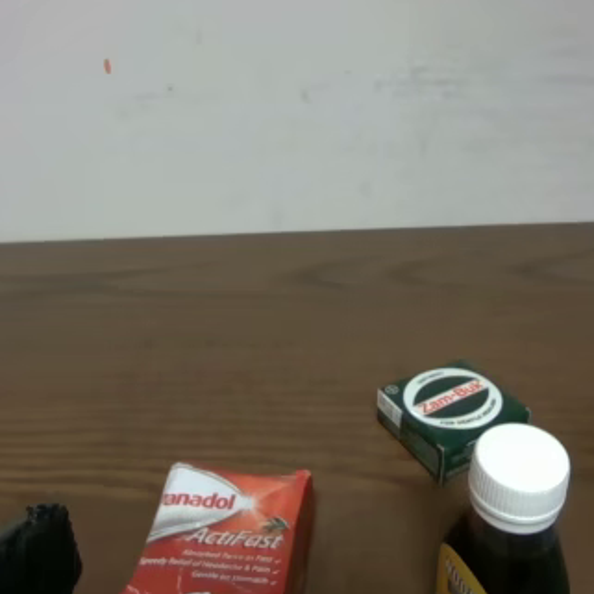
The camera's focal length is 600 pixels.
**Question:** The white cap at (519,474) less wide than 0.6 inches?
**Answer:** nope

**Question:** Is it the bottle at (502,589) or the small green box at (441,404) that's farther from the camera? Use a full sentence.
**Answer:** Of the two, the bottle at (502,589) and the small green box at (441,404), the farther is the small green box.

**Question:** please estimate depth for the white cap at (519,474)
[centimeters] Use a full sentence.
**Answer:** Looking through the camera, the white cap at (519,474) is about 18.1 centimeters away.

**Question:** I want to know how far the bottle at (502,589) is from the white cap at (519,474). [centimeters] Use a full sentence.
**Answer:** Going straight from the bottle at (502,589) to the white cap at (519,474) covers 4.5 centimeters.

